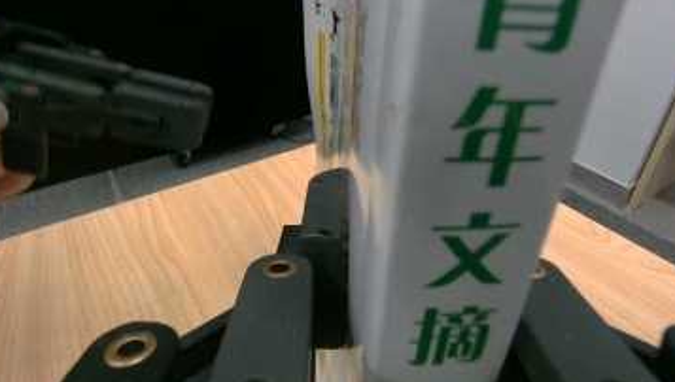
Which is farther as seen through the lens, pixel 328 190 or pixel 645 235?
pixel 645 235

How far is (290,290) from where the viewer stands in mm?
67

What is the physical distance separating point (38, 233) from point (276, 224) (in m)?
0.214

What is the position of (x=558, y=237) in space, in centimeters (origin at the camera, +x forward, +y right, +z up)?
(36.2, 19.7, -4.1)

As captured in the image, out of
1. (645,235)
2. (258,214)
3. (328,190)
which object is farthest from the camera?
(645,235)

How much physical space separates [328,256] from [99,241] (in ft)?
1.163

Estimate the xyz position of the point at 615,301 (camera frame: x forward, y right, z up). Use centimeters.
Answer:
(30.4, 20.8, -8.3)

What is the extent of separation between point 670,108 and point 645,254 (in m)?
1.086

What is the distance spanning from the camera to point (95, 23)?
3.440 feet

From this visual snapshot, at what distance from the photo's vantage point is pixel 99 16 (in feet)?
3.417

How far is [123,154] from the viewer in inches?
56.21

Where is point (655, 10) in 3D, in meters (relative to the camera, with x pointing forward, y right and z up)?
(1.096, 0.880, 0.500)

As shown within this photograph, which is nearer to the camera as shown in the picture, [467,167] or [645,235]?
[467,167]

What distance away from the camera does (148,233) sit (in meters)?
0.372

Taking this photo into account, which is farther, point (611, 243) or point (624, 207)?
point (624, 207)

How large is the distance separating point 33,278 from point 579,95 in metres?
0.400

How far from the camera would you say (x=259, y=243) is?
0.360 m

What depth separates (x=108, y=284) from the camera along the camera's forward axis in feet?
1.064

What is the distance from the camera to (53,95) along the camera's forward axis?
0.169m

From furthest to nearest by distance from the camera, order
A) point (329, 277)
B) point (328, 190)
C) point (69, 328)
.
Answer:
point (69, 328), point (328, 190), point (329, 277)

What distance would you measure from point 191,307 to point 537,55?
31.2 cm

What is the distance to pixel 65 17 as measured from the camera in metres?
1.004

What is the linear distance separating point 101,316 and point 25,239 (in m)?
0.135
